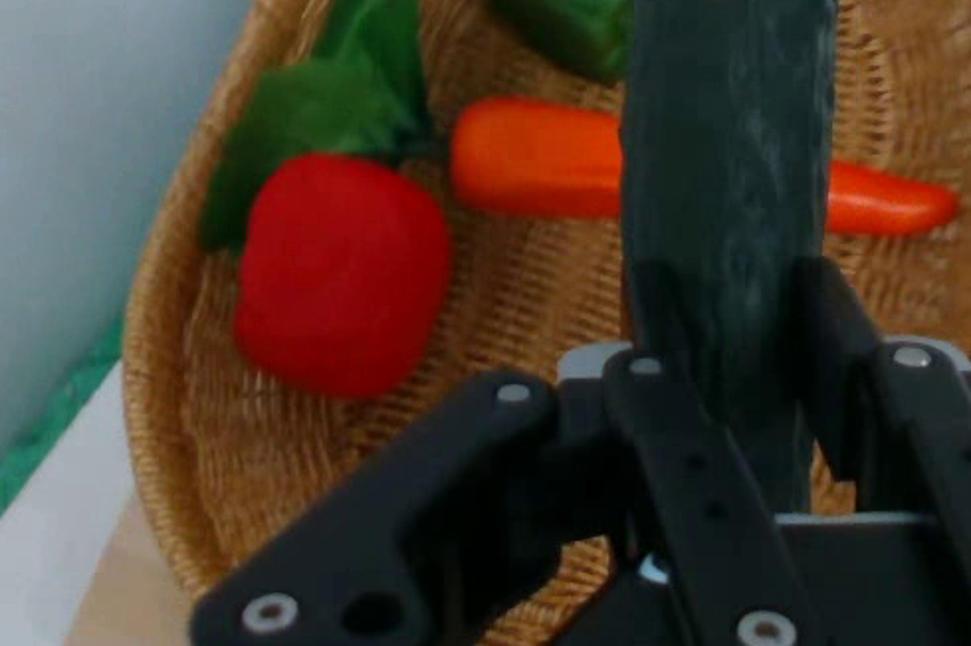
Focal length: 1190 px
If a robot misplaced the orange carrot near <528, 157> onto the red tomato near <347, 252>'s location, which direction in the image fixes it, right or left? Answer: right
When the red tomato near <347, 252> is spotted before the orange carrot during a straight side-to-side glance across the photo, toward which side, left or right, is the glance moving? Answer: right
